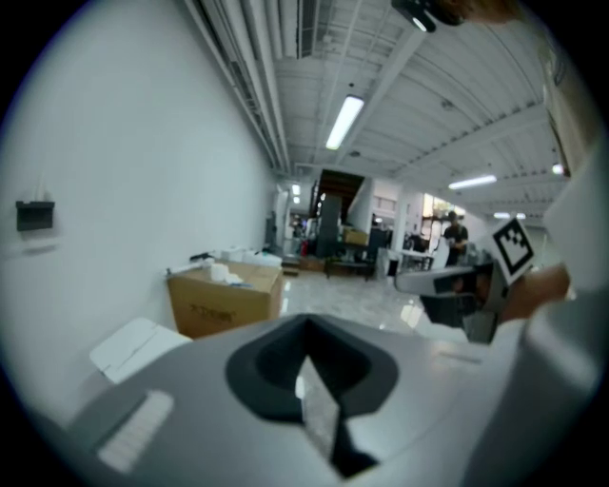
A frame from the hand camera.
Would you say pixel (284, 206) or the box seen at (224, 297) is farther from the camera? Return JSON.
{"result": "pixel (284, 206)"}

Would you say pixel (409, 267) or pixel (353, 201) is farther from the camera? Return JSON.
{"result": "pixel (353, 201)"}

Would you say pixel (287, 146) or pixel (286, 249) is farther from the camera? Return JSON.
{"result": "pixel (286, 249)"}

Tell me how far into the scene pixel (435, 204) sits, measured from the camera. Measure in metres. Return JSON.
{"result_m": 3.58}

